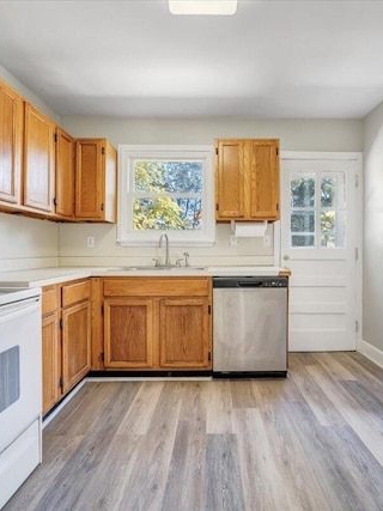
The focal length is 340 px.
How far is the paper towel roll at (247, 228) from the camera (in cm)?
329.9
